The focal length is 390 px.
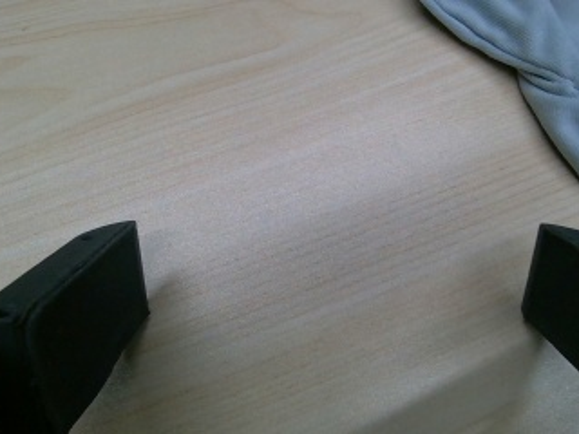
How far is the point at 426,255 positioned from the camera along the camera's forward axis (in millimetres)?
101

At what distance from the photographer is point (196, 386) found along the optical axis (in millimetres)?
89

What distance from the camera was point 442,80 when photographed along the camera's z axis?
0.13 metres

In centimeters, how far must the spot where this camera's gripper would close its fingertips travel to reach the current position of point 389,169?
2.7

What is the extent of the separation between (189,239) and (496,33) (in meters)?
0.12

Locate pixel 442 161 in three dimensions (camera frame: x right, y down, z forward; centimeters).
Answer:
(4.5, -1.6, 11.4)

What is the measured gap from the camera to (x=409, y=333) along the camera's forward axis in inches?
3.66

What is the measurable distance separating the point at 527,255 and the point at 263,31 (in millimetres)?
112

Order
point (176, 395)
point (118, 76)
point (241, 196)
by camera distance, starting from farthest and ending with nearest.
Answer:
point (118, 76) → point (241, 196) → point (176, 395)

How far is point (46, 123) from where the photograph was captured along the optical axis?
0.407ft

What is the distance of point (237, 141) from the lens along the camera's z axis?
119 mm

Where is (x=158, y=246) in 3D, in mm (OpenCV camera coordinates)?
(-35, 8, 105)

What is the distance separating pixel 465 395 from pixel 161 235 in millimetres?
84

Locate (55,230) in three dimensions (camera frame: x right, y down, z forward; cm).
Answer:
(-6.4, 0.4, 10.8)

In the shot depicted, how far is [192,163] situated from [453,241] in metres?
0.08

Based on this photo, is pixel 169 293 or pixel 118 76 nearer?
pixel 169 293

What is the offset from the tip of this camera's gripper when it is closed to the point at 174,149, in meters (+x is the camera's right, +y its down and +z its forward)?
(-0.047, -0.028, 0.005)

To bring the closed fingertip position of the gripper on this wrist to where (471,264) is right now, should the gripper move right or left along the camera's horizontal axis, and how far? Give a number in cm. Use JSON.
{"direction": "right", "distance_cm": 3.5}

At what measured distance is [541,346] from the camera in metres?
0.09

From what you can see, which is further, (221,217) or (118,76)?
(118,76)

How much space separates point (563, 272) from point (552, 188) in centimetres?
4.5

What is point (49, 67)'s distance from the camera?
0.14 meters

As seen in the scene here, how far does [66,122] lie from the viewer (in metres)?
0.12

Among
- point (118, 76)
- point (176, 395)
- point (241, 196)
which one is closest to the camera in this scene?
point (176, 395)

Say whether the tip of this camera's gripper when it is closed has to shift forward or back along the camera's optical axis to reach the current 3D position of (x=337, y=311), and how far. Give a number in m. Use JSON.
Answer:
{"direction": "back", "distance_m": 0.017}

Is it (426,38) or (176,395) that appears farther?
(426,38)
